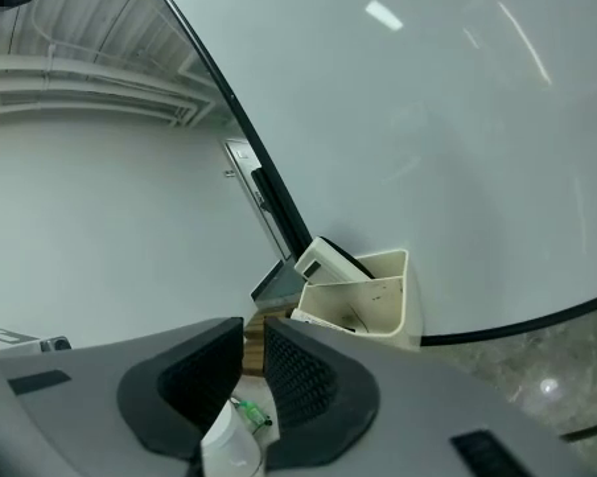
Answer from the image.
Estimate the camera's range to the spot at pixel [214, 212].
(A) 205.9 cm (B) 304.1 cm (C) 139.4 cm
A

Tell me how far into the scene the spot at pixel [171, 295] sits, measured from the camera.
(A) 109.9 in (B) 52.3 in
B

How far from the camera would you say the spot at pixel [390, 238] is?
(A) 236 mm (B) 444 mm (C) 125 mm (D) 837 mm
A

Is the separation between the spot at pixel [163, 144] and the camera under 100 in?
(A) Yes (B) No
A

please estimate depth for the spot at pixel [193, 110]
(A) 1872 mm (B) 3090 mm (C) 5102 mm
A

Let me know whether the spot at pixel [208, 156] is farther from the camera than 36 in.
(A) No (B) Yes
B

